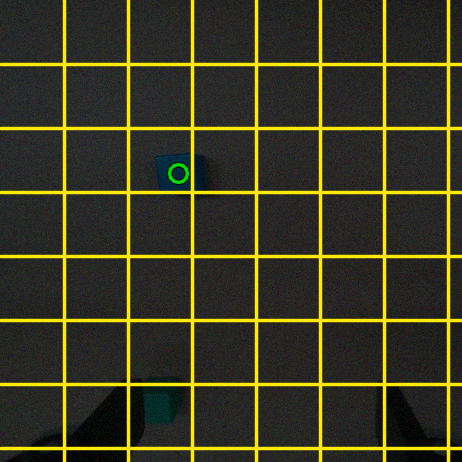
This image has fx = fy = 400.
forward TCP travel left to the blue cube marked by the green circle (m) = 0.340
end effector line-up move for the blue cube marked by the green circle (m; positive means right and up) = (-0.124, +0.112)
